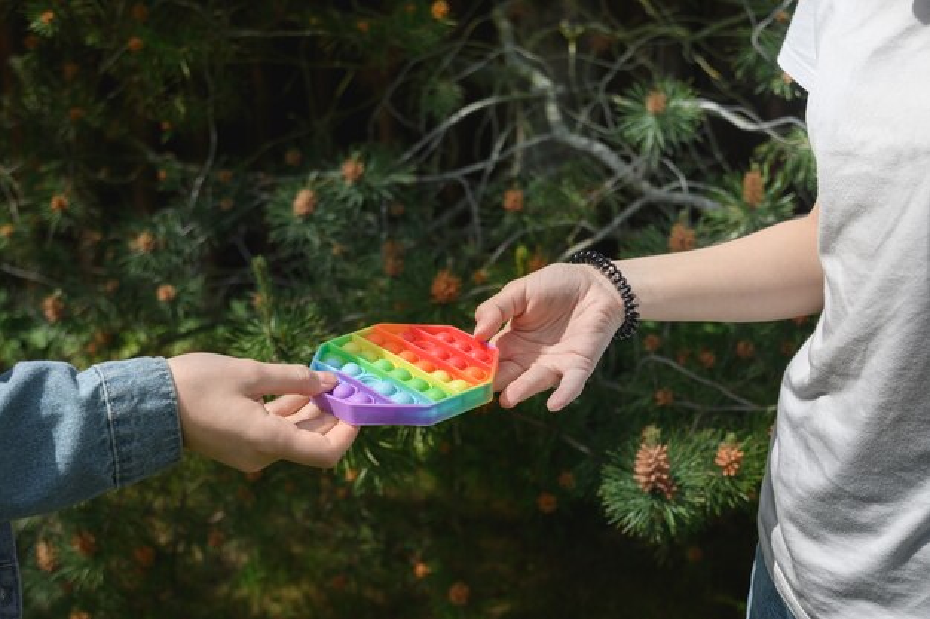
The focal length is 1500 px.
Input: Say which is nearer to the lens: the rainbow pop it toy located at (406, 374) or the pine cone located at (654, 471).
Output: The rainbow pop it toy
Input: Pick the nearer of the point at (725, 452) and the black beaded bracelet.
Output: The black beaded bracelet
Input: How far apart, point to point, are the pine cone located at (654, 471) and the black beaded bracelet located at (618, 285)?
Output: Approx. 28.1 centimetres
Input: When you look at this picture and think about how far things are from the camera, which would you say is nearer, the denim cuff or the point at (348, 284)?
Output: The denim cuff
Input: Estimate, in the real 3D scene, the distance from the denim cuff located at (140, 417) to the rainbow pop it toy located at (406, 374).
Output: Approx. 21.7 centimetres
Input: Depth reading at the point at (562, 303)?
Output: Approx. 105.5 centimetres
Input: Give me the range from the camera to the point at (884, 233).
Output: Approx. 87.4 centimetres
